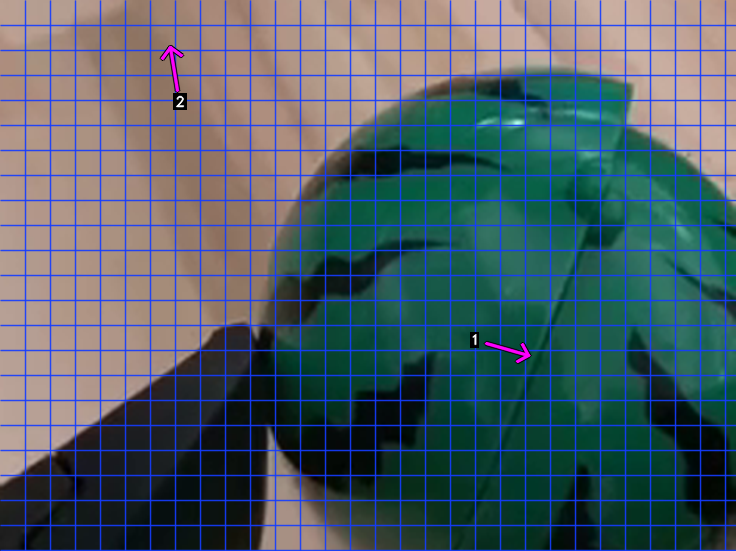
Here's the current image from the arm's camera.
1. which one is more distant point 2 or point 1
Point 2 is deeper.
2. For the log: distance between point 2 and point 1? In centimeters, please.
It's about 26.4 centimetres.
